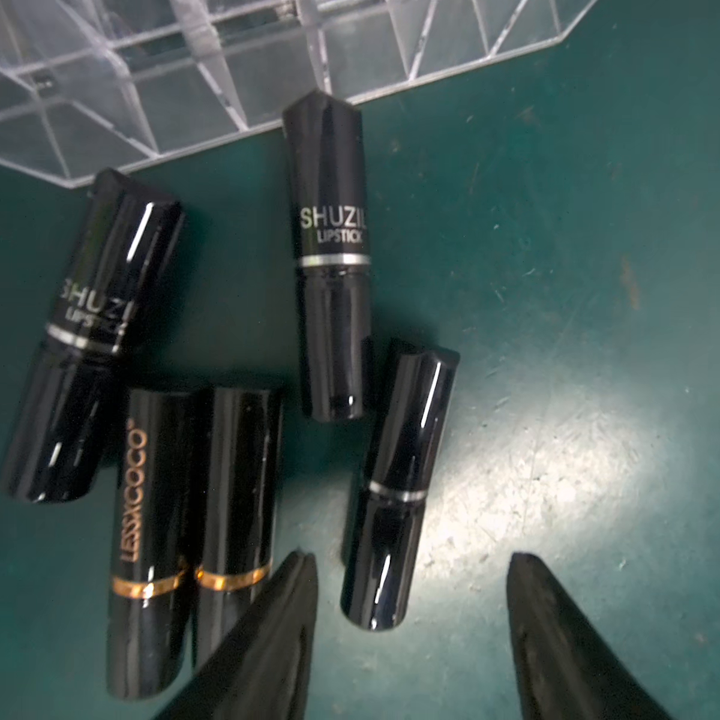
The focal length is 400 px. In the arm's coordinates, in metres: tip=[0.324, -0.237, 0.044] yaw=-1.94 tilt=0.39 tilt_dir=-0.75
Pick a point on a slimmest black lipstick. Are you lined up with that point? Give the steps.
Slimmest black lipstick: at (398, 474)
Going straight down, the gripper lands at: (405, 541)
Error right in the image ≈ -0.001 m
Error up in the image ≈ 0.018 m
Image right, in the arm's axes = (cos(yaw), sin(yaw)) = (cos(-1.94), sin(-1.94)) = (-0.361, -0.933)
Image up, in the arm's axes = (-sin(yaw), cos(yaw)) = (0.933, -0.361)
Move = error right · image right + error up · image up = -0.001 · (-0.361, -0.933) + 0.018 · (0.933, -0.361) = (0.017, -0.006) m
Target = tip + move = (0.324, -0.237) + (0.017, -0.006) = (0.341, -0.243) m
Length of the move = √(0.017² + (-0.006)²) = 0.018 m
Lined up (within 0.02 m)? 0.018 < 0.02, so yes
